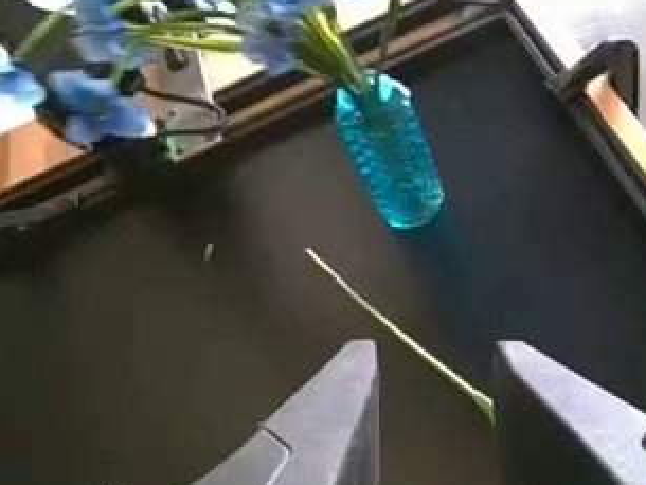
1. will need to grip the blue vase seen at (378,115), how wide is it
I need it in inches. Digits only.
2.1
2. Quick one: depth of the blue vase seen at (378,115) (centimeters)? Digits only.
45.9
